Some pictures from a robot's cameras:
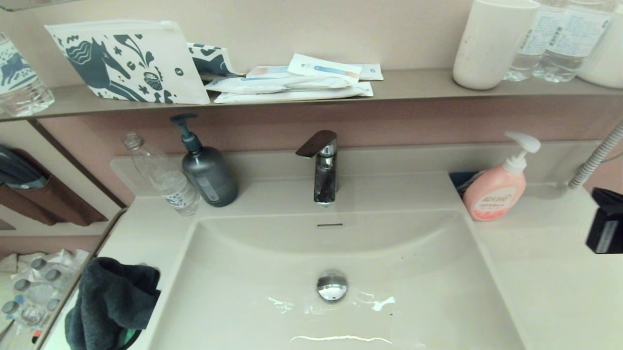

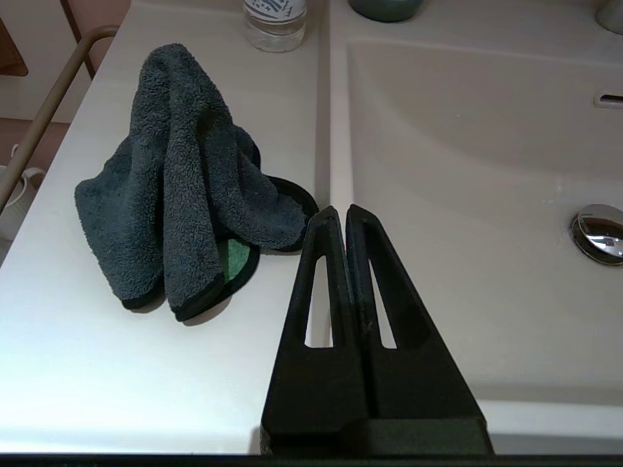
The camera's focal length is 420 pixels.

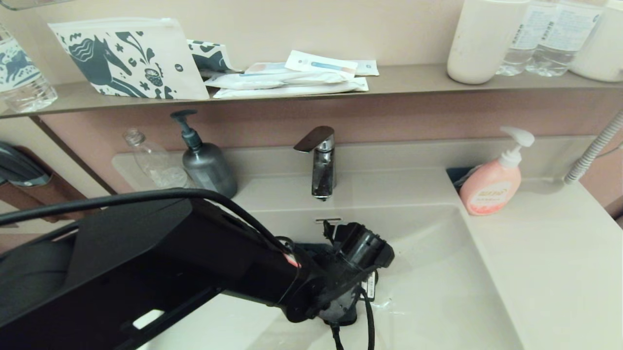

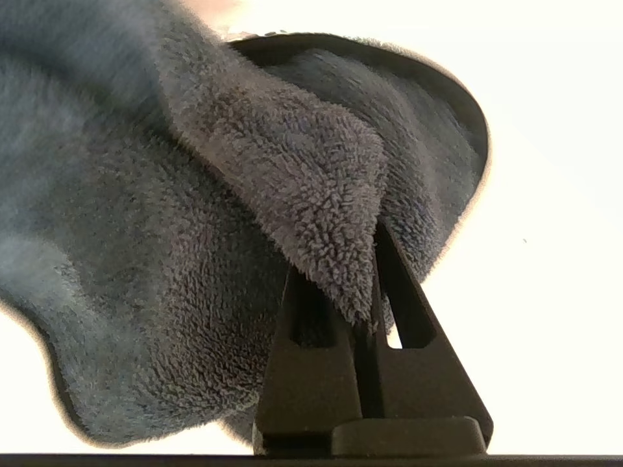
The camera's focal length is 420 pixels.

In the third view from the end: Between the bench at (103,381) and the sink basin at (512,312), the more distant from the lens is the sink basin.
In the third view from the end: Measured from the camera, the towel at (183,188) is 232 mm away.
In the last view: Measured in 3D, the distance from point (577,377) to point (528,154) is 107 mm.
